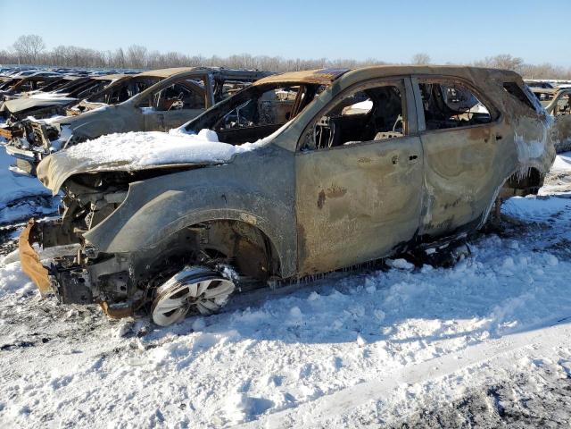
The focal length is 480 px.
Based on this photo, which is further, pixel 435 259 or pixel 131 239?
pixel 435 259

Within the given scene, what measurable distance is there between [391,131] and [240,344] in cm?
261

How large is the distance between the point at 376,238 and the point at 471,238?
5.78 feet

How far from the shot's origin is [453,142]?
4.31 m

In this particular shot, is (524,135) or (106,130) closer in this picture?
(524,135)

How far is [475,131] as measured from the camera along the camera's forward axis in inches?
176

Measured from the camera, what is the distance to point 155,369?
10.1 ft

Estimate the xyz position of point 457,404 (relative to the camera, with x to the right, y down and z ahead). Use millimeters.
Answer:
(986, 1088, 2783)

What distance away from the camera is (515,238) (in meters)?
5.31

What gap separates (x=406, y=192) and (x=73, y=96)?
8.98 m

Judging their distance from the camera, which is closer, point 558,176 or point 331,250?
point 331,250

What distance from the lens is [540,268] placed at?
448cm

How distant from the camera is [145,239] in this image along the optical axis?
3.12 m

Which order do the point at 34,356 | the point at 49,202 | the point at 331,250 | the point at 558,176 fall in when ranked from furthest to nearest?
the point at 558,176 > the point at 49,202 > the point at 331,250 > the point at 34,356

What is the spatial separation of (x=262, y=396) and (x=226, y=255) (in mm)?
1252

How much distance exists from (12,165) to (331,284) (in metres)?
6.20

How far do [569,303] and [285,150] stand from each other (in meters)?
2.55

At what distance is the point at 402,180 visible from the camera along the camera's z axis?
4043 mm

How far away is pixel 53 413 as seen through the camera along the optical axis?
106 inches

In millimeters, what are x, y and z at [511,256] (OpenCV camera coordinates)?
(2230, 409, 4781)

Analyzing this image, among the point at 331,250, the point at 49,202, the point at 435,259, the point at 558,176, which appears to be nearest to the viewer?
the point at 331,250

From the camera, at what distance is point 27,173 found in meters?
7.36

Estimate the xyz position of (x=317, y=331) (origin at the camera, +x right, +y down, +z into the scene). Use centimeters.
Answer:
(23, 85, 352)
